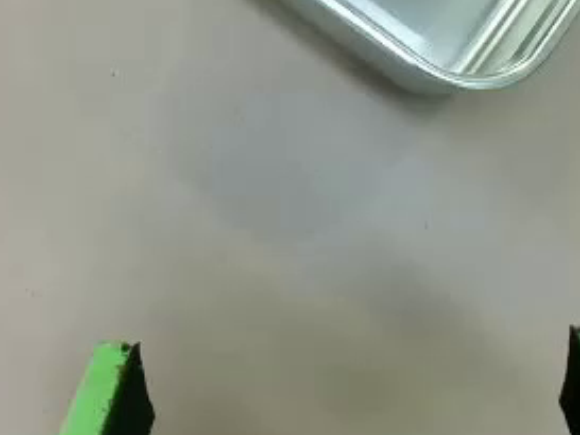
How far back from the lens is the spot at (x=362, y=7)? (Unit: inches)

About 10.1 inches.

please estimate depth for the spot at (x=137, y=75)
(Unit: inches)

About 9.8 inches.

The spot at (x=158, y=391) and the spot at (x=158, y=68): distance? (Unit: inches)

About 4.2 inches.

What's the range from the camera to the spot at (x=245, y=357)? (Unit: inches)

About 9.8 inches.

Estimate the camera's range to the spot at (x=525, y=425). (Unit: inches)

About 10.2 inches.

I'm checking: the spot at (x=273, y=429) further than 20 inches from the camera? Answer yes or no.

No.

